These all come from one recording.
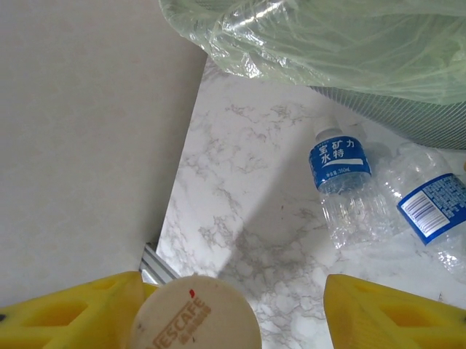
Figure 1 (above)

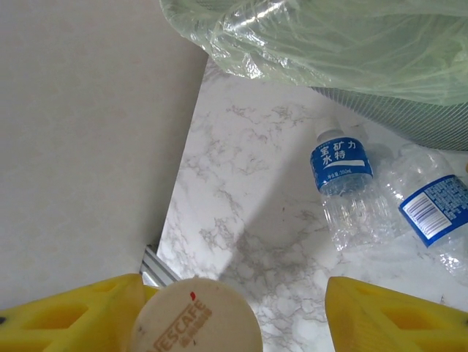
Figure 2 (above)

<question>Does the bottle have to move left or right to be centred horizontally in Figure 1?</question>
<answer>left</answer>
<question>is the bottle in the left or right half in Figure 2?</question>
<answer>right</answer>
